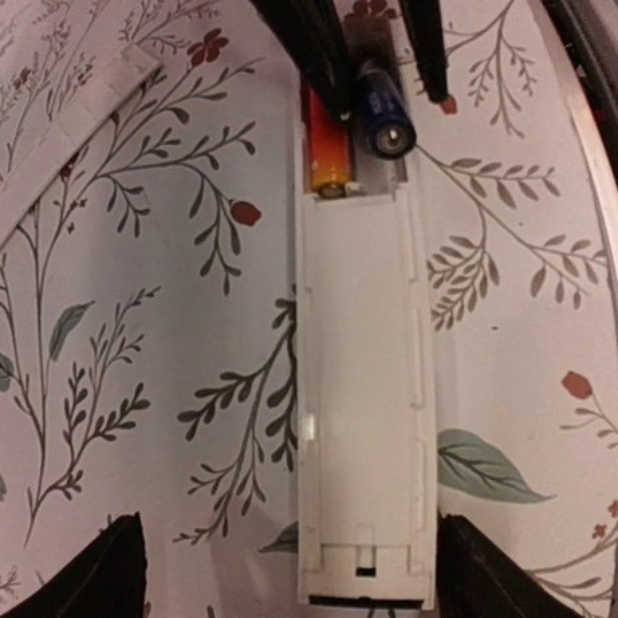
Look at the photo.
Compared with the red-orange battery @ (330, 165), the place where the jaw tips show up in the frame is lower.
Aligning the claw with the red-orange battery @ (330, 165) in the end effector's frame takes 9 millimeters right and 73 millimeters up.
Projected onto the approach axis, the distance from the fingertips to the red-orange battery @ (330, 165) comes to 45 millimeters.
